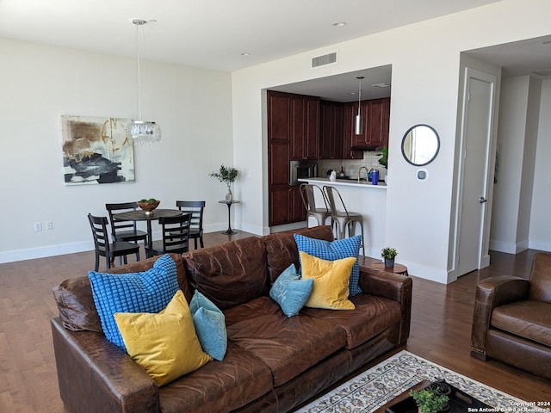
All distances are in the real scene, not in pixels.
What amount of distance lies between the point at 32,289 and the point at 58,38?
318 centimetres

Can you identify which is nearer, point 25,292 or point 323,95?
point 25,292

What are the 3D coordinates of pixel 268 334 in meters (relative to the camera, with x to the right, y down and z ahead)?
(-0.04, 0.77, 2.32)

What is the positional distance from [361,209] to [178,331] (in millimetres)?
4190

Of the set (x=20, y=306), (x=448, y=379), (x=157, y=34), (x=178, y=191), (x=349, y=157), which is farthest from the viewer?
(x=349, y=157)

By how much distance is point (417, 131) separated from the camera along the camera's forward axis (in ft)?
14.8

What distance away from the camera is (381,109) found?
25.8ft

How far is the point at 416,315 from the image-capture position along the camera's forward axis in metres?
3.61

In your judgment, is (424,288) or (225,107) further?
(225,107)

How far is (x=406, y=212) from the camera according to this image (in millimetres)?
4734

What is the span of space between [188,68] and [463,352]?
5881 mm

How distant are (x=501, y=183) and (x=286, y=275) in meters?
4.57

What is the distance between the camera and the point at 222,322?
2.16 m

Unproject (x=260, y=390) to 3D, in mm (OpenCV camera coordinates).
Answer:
(-76, 926, 1953)

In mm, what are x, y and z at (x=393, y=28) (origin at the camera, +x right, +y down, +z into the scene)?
(1406, -2111, 4605)

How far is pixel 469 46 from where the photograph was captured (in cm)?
400

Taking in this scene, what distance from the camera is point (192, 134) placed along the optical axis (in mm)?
6828

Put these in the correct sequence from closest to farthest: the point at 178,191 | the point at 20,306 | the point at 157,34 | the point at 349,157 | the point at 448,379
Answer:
the point at 448,379
the point at 20,306
the point at 157,34
the point at 178,191
the point at 349,157

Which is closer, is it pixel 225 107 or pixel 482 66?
pixel 482 66

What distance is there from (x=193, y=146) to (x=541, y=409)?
19.5ft

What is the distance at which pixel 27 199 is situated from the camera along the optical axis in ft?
17.5

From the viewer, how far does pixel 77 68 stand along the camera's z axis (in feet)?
18.2

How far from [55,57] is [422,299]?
565 centimetres
